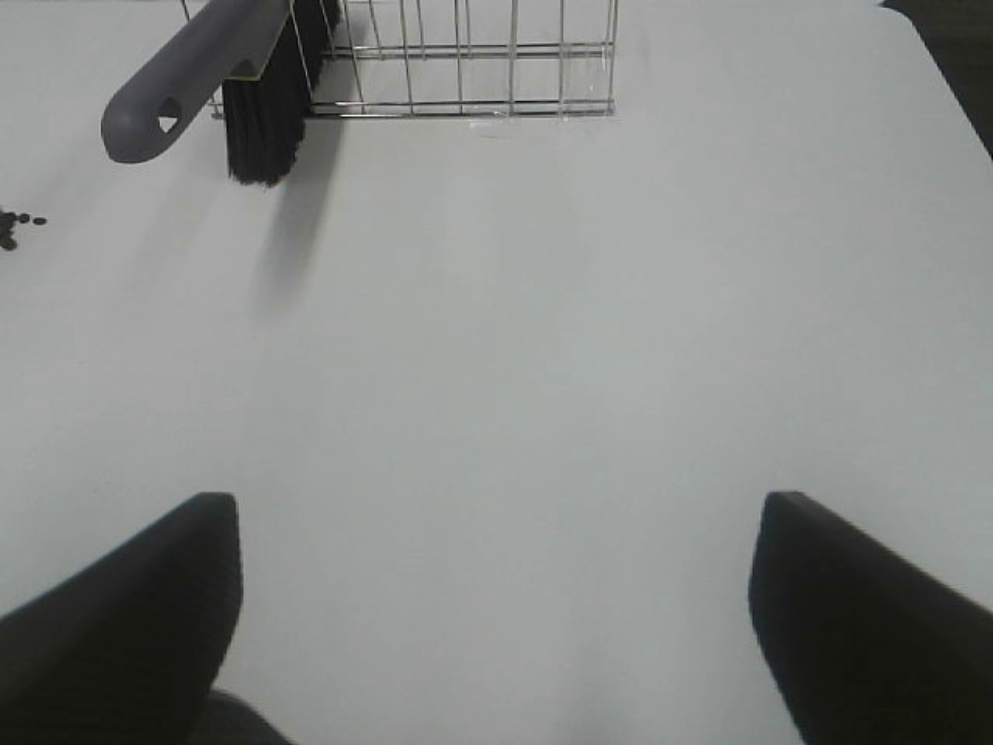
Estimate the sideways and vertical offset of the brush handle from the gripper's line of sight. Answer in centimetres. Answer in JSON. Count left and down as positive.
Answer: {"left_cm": 14.3, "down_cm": -7.7}
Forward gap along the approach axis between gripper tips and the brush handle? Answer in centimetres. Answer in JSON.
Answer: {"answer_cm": 37.4}
